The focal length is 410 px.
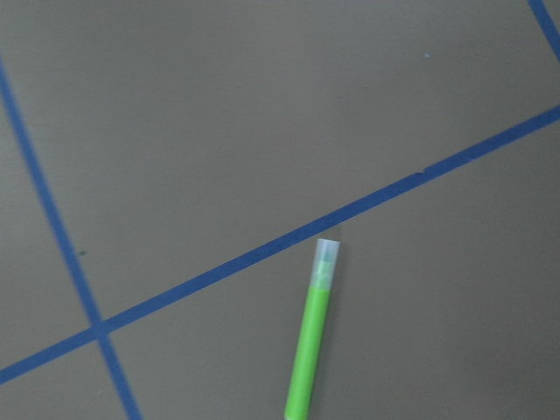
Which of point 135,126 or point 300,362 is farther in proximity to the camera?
point 135,126

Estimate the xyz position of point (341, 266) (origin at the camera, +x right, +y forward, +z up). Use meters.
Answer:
(0.045, 0.300, -0.040)

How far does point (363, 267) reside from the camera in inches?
11.78

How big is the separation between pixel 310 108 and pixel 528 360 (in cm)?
24.1

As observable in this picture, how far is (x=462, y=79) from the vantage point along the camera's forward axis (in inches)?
11.90

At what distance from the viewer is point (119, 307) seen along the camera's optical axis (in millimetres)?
307

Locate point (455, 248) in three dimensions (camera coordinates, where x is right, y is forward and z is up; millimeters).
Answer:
(128, 296, -27)

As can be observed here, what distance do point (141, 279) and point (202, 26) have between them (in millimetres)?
200

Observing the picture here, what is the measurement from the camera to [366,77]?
0.31 meters

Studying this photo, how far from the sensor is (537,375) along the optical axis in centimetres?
28.9

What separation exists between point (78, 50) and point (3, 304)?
20.6 centimetres

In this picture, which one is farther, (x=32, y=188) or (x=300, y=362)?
(x=32, y=188)

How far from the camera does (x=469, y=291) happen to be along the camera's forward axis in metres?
0.29

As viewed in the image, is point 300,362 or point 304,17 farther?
point 304,17

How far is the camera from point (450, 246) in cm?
29.7

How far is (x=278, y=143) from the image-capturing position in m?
0.31

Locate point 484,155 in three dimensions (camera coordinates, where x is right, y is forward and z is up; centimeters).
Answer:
(15.0, 29.8, 4.2)

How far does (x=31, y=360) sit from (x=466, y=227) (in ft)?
1.12

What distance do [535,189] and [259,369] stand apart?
24.2cm

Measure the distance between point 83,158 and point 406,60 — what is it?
25.8 centimetres

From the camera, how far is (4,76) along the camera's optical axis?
1.053ft
